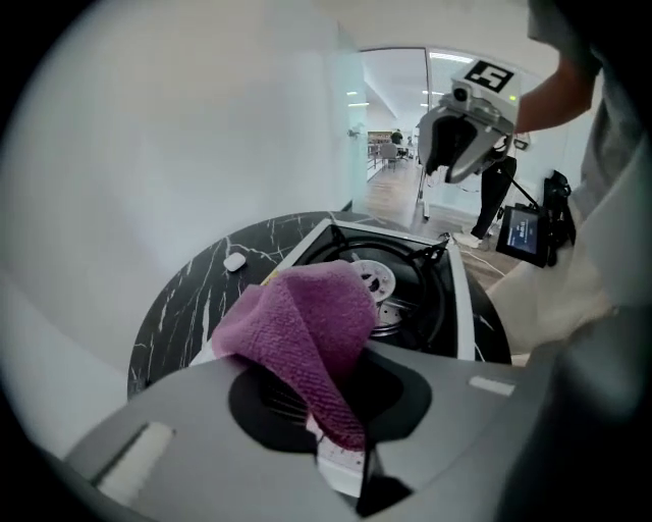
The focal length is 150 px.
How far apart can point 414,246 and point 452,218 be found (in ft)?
8.046

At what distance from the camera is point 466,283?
0.524 feet

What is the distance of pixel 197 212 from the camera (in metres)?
0.545

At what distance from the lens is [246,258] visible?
379 millimetres

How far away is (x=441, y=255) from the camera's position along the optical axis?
7.89 inches

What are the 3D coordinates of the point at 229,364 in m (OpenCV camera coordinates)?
(-0.049, 0.052, 0.062)

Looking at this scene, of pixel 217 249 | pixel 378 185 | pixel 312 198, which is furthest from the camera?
pixel 378 185

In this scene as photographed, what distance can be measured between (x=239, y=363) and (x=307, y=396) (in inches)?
1.51

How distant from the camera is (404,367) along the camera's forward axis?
60mm

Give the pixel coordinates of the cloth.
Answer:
(307, 325)

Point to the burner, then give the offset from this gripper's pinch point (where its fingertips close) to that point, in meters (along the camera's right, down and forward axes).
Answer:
(374, 279), offset (0.054, -0.029, 0.082)

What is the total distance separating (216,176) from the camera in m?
0.565

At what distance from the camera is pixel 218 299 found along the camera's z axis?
0.286 metres

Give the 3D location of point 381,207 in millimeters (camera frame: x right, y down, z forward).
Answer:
(857, -831, 2221)

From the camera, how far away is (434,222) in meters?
1.797

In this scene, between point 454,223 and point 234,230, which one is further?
point 454,223

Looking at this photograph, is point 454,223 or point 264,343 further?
point 454,223

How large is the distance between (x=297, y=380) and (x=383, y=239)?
233 millimetres

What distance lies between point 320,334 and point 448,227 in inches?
91.90
